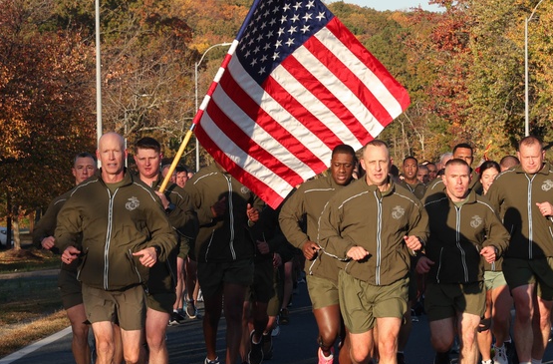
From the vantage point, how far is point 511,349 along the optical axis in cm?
1217

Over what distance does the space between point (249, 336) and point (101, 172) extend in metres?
3.08

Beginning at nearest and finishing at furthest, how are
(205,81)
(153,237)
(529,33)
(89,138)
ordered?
(153,237)
(89,138)
(529,33)
(205,81)

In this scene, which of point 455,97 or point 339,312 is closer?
point 339,312

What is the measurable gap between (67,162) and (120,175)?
1237 inches

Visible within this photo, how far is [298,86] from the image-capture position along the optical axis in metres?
10.4

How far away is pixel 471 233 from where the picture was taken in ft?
31.7

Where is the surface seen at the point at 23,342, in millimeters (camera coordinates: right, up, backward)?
(-2866, -1818, -14392)

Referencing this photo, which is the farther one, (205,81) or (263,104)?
(205,81)

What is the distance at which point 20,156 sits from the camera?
35235 mm

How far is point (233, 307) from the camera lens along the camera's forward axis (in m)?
10.3

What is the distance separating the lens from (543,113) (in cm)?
5330

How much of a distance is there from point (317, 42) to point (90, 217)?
3015mm

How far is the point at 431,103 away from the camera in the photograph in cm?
6718

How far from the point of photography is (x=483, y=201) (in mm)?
9757

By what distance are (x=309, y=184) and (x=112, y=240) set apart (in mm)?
2023

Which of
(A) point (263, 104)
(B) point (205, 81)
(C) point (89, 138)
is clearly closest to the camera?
(A) point (263, 104)

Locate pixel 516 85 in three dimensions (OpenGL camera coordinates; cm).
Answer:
(1014, 408, -5324)

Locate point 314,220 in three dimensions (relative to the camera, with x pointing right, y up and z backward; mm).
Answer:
(287, -294, -9570)

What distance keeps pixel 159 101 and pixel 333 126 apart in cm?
4188

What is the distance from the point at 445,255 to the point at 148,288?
7.82 ft

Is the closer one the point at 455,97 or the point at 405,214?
the point at 405,214

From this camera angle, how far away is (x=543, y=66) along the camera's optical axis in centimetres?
5116
